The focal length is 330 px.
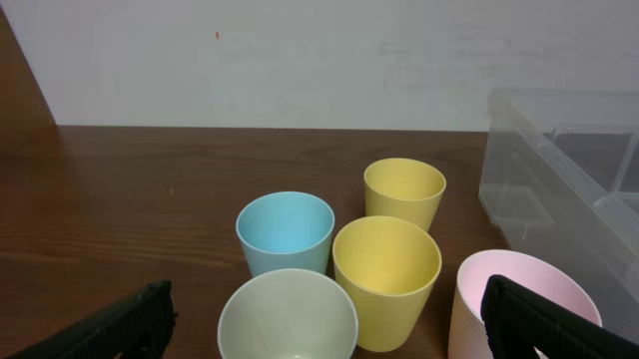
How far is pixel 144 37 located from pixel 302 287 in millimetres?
528

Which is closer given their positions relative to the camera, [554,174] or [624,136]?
[554,174]

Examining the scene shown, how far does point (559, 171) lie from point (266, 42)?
1.499 ft

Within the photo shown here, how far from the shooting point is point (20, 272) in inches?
12.46

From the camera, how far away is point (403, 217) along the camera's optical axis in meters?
0.289

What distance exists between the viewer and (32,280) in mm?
308

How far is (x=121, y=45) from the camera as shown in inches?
21.30

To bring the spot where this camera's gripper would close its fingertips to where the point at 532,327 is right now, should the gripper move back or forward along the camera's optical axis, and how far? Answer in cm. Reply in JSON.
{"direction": "back", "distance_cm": 3.1}

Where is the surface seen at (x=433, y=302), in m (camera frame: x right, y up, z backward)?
(0.100, -0.109, -0.288)

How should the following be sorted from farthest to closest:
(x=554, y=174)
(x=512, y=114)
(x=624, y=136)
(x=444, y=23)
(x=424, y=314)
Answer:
(x=444, y=23) > (x=624, y=136) > (x=512, y=114) > (x=424, y=314) > (x=554, y=174)

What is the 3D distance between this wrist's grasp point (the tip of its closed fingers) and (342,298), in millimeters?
109

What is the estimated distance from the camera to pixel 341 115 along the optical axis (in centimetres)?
59.1

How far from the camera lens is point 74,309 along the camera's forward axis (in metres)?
0.281

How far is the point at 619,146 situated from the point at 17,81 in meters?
0.904

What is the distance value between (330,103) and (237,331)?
45.7 cm

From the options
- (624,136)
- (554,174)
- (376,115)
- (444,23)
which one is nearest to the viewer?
(554,174)

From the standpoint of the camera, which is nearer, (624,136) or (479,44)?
(624,136)

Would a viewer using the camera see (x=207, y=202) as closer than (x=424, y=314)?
No

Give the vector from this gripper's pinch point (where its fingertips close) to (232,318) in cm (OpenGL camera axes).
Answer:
(-5.1, -4.6, -9.1)

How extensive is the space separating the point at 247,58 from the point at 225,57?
37 mm

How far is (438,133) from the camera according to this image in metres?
0.594

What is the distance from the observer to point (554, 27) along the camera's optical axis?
500 millimetres

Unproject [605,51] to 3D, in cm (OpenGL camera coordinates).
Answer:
(45.6, 20.8, -51.5)

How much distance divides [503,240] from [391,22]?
0.362m

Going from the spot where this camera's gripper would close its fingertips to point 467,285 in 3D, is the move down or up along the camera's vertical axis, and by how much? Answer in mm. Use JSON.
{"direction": "down", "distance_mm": 40}

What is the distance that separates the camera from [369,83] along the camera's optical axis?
558 millimetres

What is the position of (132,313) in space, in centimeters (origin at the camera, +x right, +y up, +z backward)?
(-4.4, -3.1, -7.5)
